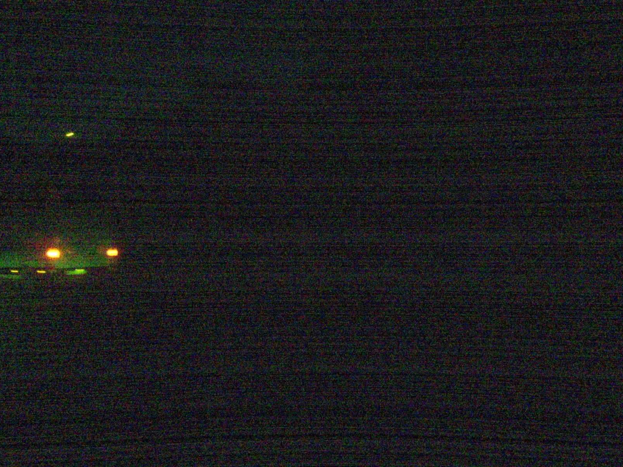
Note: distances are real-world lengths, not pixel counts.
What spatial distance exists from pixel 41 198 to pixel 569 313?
4057 cm

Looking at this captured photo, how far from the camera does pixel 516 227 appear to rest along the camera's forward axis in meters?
14.9

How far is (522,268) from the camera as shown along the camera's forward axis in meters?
12.7

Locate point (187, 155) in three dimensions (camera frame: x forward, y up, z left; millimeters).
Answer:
(33871, 6532, 10700)

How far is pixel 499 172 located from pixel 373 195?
6260 mm

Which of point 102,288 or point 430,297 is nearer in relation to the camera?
point 430,297

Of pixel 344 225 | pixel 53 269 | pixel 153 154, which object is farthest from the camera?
pixel 153 154

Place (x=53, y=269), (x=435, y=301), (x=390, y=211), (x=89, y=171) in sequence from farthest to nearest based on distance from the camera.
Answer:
(x=89, y=171), (x=390, y=211), (x=53, y=269), (x=435, y=301)

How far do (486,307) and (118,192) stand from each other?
89.3 ft

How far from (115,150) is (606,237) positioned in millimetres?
49557

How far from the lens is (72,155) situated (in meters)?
55.4

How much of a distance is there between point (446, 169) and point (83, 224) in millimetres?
14247

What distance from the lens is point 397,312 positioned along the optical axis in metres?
8.48

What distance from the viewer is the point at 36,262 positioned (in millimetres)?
12783

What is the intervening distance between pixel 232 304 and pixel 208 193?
18.2 meters

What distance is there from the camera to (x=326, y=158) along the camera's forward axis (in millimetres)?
22239

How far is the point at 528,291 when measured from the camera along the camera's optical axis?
1021cm

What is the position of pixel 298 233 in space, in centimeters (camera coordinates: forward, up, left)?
(2203, -1, 74)

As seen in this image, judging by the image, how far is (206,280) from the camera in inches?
655

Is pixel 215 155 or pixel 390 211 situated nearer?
pixel 390 211

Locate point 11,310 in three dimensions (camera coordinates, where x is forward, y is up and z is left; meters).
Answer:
(9.21, -1.73, 6.97)

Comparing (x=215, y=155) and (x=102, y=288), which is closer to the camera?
(x=102, y=288)

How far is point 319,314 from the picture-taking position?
8322mm
